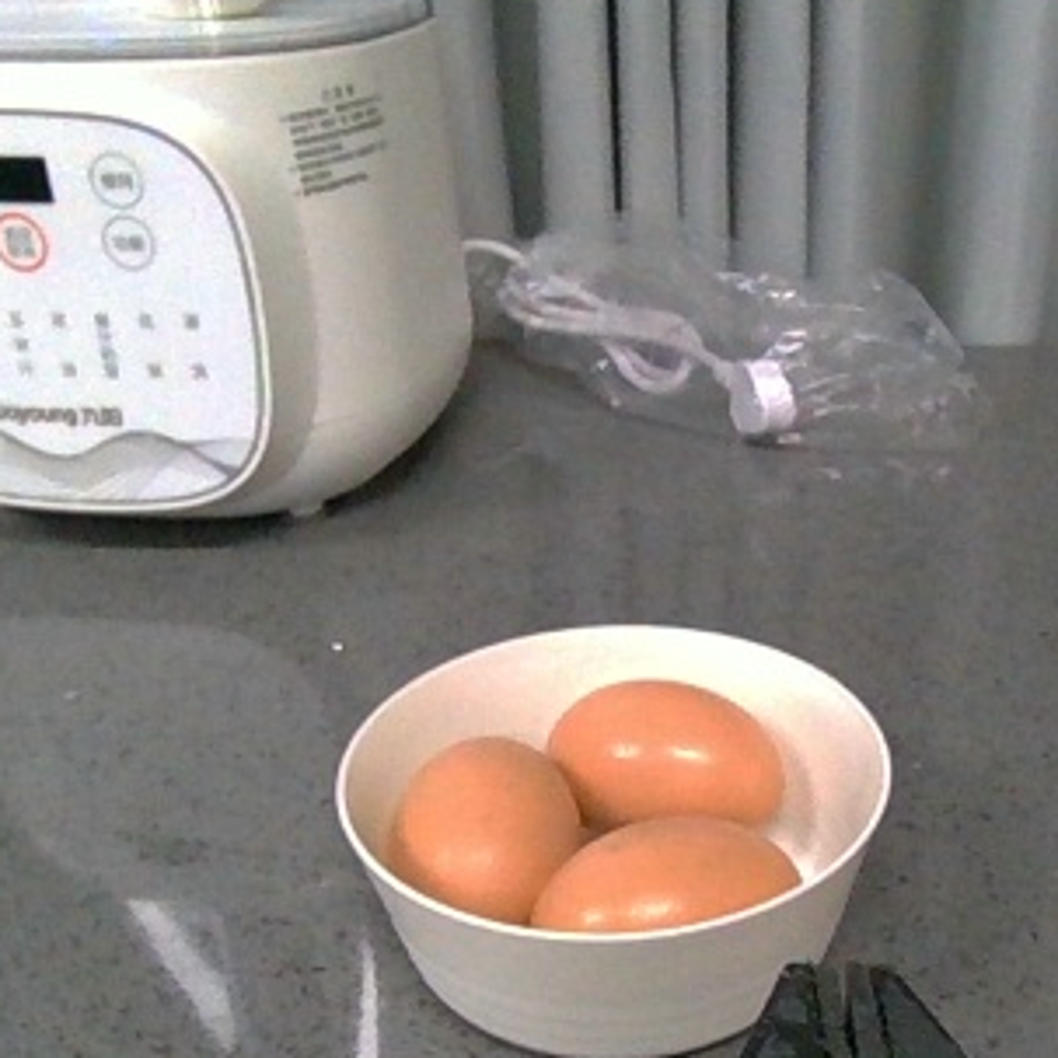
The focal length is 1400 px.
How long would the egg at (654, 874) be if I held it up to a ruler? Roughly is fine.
0.05 m
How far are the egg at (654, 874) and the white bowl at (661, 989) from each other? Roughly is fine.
0.02 m
